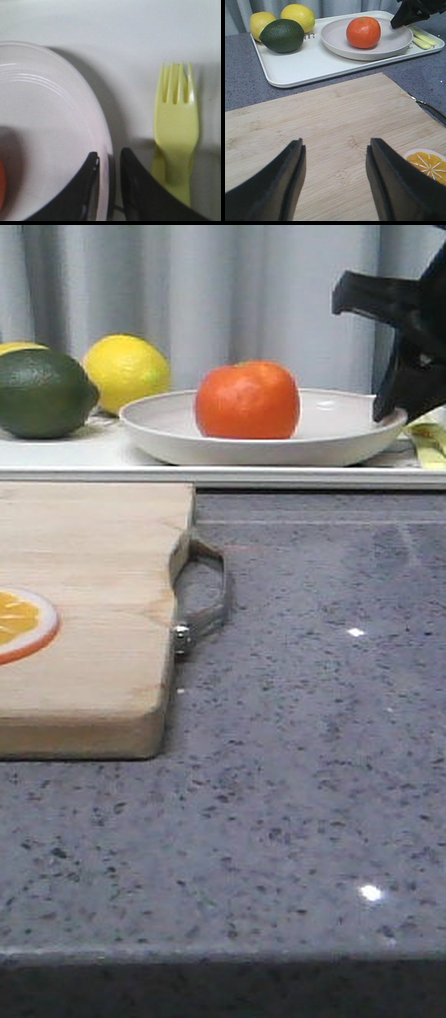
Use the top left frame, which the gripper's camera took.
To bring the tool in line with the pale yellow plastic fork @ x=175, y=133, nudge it right.
